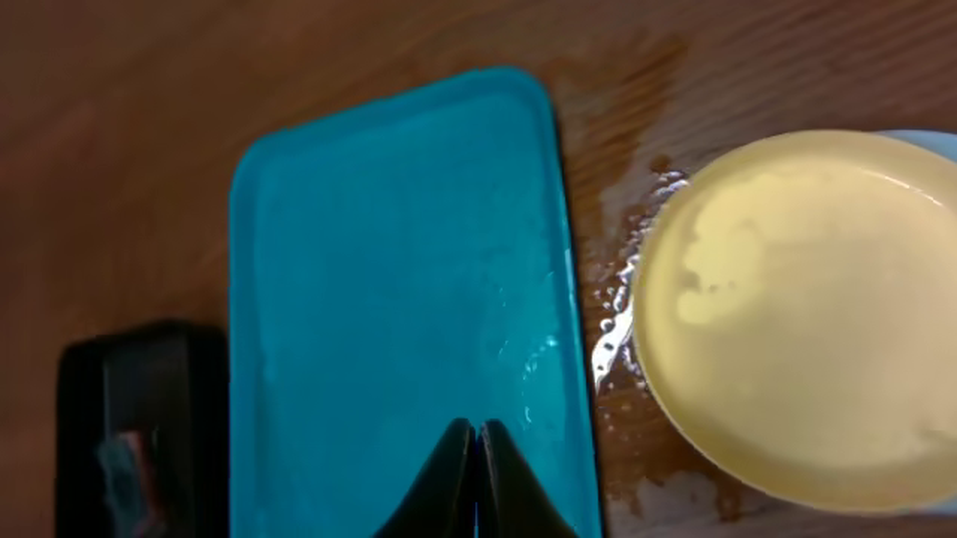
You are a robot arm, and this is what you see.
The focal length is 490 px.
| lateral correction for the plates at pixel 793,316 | right |
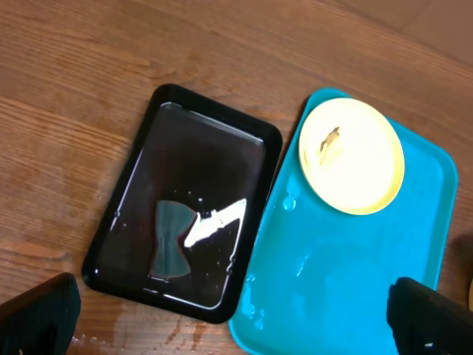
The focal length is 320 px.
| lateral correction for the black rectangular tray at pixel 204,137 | left |
